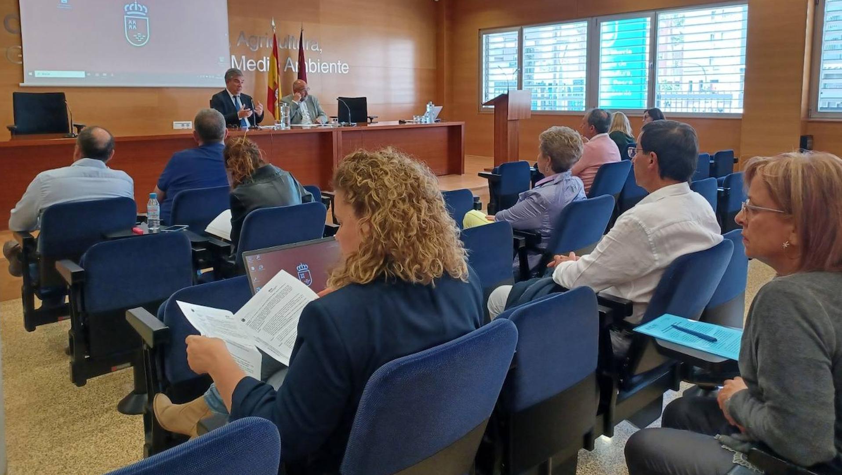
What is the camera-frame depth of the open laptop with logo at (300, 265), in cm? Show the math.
Edge pixels: (246, 273), (340, 257)
Actual span across the line of sight ≈ 29.2 cm
Span in the image = √((340 − 246)² + (273 − 257)²) = 95 px
Focal length ≈ 630 px
Distance = focal length × actual span / span in the image = 630 × 29.2 / 95 = 193.6 cm
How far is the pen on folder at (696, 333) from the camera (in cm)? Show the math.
Edge pixels: (671, 324), (716, 341)
Actual span across the line of sight ≈ 13.7 cm
Span in the image = √((716 − 671)² + (341 − 324)²) = 48 px
Distance = focal length × actual span / span in the image = 630 × 13.7 / 48 = 179.8 cm
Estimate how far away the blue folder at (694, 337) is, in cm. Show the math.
Edge pixels: (633, 328), (739, 352)
Actual span across the line of sight ≈ 30.6 cm
Span in the image = √((739 − 633)² + (352 − 328)²) = 109 px
Distance = focal length × actual span / span in the image = 630 × 30.6 / 109 = 176.9 cm
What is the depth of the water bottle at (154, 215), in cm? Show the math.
Edge pixels: (152, 192), (154, 233)
Actual span across the line of sight ≈ 22.4 cm
Span in the image = √((154 − 152)² + (233 − 192)²) = 41 px
Distance = focal length × actual span / span in the image = 630 × 22.4 / 41 = 344.2 cm
